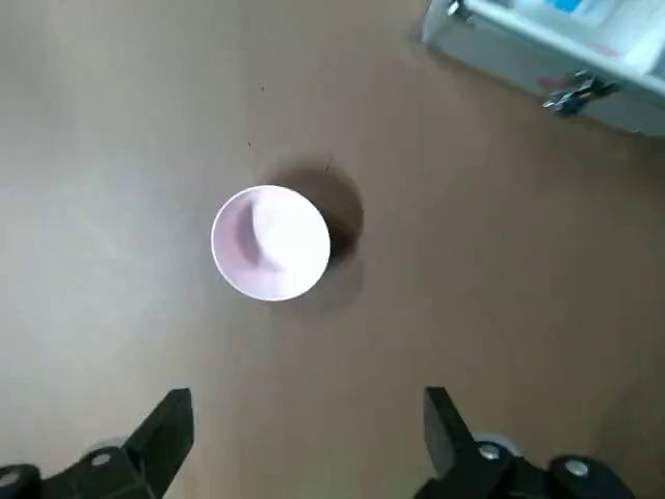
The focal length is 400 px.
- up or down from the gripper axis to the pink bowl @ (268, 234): up
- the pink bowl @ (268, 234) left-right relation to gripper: left
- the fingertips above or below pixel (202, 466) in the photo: above
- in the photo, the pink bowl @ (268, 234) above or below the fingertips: above
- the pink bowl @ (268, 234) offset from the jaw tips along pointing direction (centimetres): 32
